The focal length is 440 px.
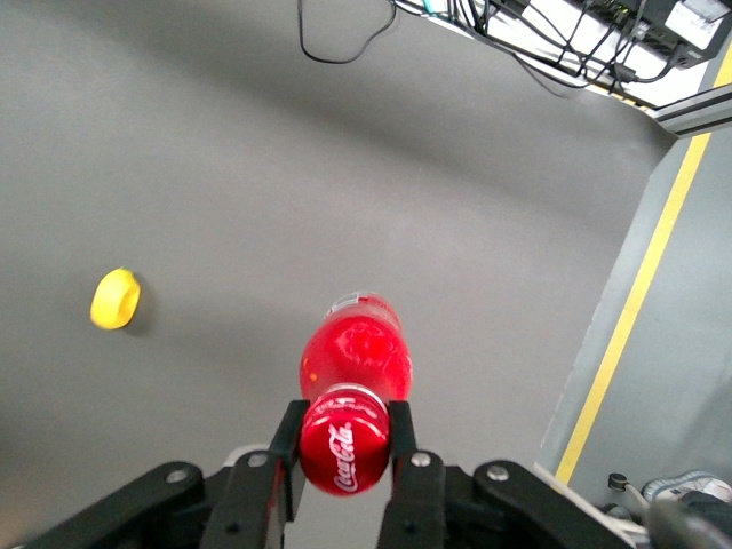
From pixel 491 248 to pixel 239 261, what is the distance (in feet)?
1.243

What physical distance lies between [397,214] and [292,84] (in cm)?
24.0

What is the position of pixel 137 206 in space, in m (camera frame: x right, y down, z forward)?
(-0.334, -0.098, 0.626)

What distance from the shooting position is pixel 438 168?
2.160ft

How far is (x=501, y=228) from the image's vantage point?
675 mm

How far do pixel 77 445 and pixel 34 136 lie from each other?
450 millimetres

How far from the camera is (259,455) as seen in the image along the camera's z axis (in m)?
0.112

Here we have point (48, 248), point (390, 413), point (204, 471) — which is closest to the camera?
point (390, 413)

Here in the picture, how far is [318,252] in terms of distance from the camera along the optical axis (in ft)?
2.147

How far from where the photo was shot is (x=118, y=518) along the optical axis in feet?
0.288

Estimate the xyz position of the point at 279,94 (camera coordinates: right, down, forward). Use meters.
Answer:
(-0.131, -0.259, 0.629)

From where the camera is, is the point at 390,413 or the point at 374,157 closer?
the point at 390,413

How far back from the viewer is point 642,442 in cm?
182.1

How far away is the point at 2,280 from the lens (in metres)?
0.620

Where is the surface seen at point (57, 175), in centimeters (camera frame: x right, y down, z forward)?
(-44.0, -14.0, 61.3)

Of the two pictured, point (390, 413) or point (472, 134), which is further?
point (472, 134)

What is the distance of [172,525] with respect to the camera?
0.318 feet

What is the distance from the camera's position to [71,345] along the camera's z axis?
0.637m

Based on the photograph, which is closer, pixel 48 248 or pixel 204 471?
pixel 48 248

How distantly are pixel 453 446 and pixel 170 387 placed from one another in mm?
446

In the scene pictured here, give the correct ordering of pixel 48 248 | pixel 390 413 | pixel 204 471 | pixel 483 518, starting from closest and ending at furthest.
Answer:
pixel 483 518
pixel 390 413
pixel 48 248
pixel 204 471

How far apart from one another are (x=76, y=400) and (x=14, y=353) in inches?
4.27

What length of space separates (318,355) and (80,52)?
0.666 metres
